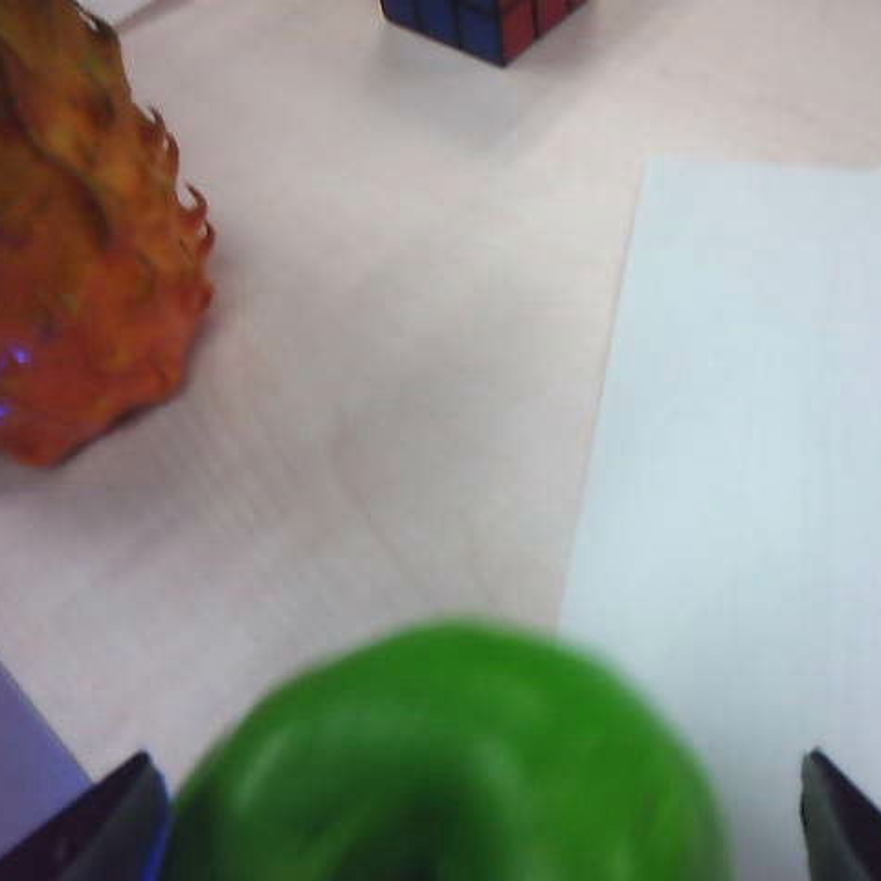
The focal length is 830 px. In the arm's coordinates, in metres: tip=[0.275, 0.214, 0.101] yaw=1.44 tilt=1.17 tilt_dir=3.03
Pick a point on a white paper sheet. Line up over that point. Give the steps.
White paper sheet: pixel (854, 542)
Spot straight below the gripper: (486, 778)
Error right in the picture ≈ 0.071 m
Error up in the picture ≈ 0.067 m
Picture right, in the arm's axes = (cos(yaw), sin(yaw)) = (cos(1.44), sin(1.44)) = (0.130, 0.991)
Picture up, in the arm's axes = (-sin(yaw), cos(yaw)) = (-0.991, 0.130)
Move = error right × picture right + error up × picture up = 0.071 × (0.130, 0.991) + 0.067 × (-0.991, 0.130) = (-0.057, 0.079) m
New position = tip + move = (0.275, 0.214) + (-0.057, 0.079) = (0.218, 0.293) m
Length of the move = √((-0.057)² + 0.079²) = 0.097 m
Lined up before the move (within 0.02 m)? 0.097 ≥ 0.02, so no
